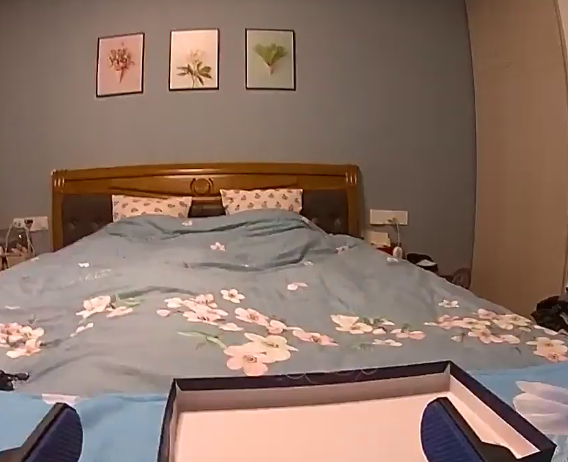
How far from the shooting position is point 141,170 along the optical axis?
7.605 ft

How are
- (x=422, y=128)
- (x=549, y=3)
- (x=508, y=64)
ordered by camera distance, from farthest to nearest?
(x=422, y=128) > (x=508, y=64) > (x=549, y=3)

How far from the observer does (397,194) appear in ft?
8.471

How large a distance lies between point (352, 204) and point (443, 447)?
2.407 meters

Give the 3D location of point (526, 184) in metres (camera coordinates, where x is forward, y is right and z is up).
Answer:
(2.121, 1.381, 0.303)

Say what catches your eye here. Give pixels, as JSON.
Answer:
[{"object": "floral bedspread", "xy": [247, 295]}]

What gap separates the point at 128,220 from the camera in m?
2.072

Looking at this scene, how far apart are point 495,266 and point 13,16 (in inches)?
139.59

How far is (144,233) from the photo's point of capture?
6.468 ft

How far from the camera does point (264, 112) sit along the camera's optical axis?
2434 millimetres

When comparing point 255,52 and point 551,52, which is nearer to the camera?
point 551,52

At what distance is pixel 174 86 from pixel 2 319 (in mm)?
1826

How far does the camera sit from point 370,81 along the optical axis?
249.8 cm

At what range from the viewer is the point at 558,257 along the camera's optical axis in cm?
185.0

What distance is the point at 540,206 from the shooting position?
2.007 metres

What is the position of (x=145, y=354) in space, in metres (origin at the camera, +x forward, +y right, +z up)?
(0.608, -0.213, -0.188)

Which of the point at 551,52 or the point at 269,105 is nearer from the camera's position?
the point at 551,52

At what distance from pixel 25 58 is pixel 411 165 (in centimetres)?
257.4
